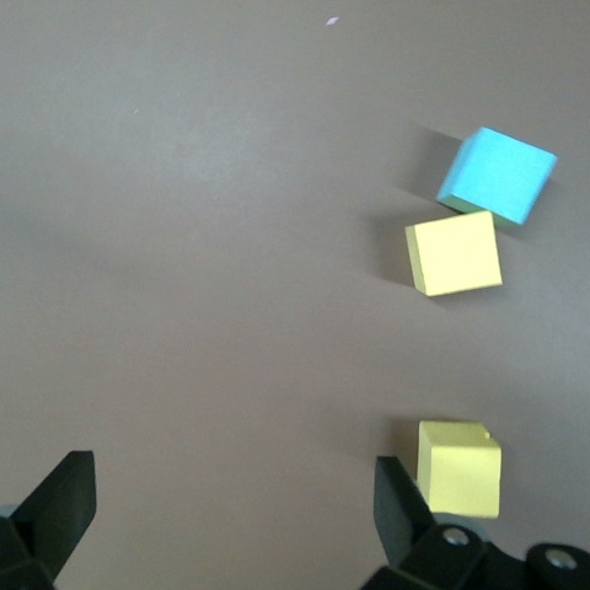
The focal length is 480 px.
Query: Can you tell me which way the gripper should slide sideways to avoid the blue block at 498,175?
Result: Left.
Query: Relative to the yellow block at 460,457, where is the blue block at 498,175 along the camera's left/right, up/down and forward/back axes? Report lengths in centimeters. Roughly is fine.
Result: Right by 2 cm; up by 24 cm; back by 3 cm.
